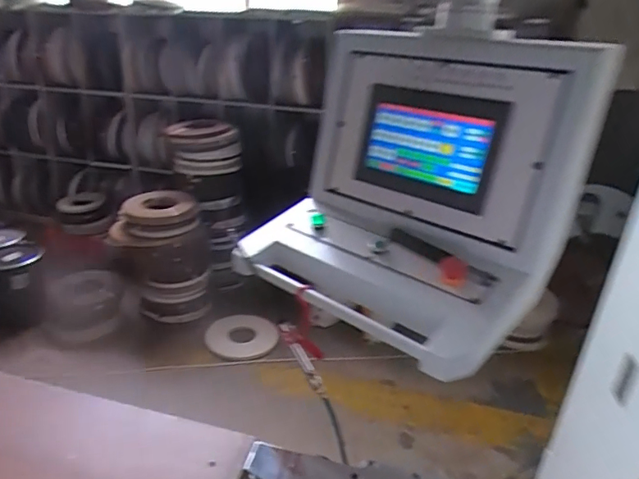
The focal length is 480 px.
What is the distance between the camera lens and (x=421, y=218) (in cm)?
95.7

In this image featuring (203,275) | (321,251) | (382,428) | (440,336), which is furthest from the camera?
(203,275)

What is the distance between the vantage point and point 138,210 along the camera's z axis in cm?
260.4

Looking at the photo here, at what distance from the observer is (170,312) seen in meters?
2.703

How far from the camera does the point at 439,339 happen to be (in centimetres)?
71.0

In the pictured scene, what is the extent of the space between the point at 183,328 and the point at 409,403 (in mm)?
1295

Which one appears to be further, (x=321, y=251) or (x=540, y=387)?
(x=540, y=387)

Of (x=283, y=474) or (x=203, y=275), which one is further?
(x=203, y=275)

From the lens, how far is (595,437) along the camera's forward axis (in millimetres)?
1279

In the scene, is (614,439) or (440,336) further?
(614,439)

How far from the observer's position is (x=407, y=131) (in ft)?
3.089

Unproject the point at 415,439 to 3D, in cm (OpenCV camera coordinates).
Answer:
(40.5, 85.0, 207.8)

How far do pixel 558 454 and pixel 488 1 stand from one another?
1145 millimetres

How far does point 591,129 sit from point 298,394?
193.3cm

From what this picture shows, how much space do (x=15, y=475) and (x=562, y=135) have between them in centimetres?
104.7

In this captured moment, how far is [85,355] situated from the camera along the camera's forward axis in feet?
7.986

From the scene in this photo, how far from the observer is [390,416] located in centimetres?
220.9

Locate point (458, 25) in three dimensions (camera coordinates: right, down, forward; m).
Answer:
(0.247, -0.382, 0.878)

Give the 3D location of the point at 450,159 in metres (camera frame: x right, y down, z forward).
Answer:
(0.240, -0.148, 0.906)

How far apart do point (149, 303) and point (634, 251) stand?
231.2 centimetres

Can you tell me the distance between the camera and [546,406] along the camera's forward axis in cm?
233.9

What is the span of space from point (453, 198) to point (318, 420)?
5.724 feet

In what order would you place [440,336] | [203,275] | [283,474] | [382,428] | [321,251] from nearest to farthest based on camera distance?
1. [440,336]
2. [283,474]
3. [321,251]
4. [382,428]
5. [203,275]
